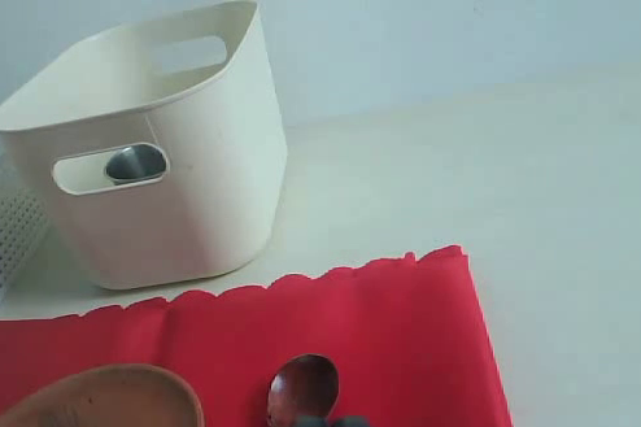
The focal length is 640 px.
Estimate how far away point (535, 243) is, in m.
0.437
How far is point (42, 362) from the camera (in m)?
0.442
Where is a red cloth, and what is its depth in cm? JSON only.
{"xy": [399, 323], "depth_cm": 38.9}
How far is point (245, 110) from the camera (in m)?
0.458
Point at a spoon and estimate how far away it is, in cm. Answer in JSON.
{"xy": [304, 390], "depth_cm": 35.7}
